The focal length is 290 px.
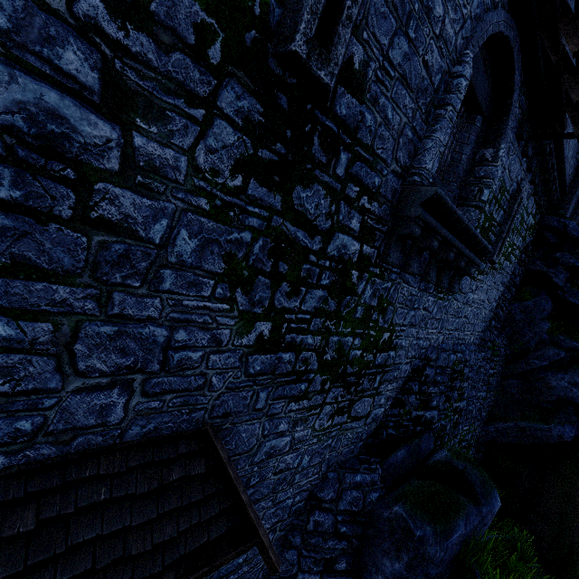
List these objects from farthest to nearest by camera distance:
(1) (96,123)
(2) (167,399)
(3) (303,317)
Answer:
(3) (303,317), (2) (167,399), (1) (96,123)

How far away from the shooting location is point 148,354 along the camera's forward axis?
2.95m

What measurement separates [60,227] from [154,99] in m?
1.25

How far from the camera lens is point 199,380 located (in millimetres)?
3457

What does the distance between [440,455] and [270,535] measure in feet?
16.2

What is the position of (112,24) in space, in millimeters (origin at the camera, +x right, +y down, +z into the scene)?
(-1241, -1857, 2031)

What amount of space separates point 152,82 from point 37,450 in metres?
3.27

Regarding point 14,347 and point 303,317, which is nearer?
point 14,347

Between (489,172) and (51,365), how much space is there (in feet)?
29.7

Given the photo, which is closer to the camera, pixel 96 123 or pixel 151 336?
pixel 96 123

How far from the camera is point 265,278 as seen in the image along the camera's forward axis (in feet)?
11.9

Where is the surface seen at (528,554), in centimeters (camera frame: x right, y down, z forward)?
(699, 773, 845)

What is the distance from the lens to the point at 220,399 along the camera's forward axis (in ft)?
12.4

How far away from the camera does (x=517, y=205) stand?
360 inches

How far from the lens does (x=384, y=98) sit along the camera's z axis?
13.1 ft

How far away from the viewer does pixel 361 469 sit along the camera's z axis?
699cm

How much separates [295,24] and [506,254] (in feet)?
36.9

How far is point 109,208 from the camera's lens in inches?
92.5

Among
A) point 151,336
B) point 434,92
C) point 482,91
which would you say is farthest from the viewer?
point 482,91

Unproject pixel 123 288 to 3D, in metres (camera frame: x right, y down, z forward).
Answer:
(-1.49, -0.01, 2.60)

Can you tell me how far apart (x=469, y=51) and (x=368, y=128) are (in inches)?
110

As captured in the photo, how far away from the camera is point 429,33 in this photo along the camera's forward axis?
420cm

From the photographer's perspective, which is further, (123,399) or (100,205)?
(123,399)
